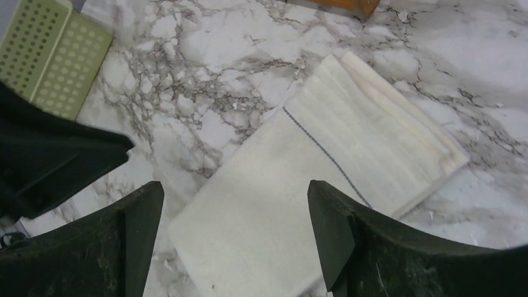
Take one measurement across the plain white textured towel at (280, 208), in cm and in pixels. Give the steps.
True size ≈ 29.9 cm
Edges: (195, 283), (407, 100)
Size in the image = sqrt((407 - 195)^2 + (283 - 100)^2) = 280 px
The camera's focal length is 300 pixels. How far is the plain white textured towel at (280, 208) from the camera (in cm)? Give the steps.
Depth = focal length * true size / size in the image = 300 * 29.9 / 280 = 32.0 cm
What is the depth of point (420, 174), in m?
0.262
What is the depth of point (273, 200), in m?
0.310
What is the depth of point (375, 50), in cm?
30.2
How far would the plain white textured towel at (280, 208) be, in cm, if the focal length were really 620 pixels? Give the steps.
Depth = focal length * true size / size in the image = 620 * 29.9 / 280 = 66.2 cm
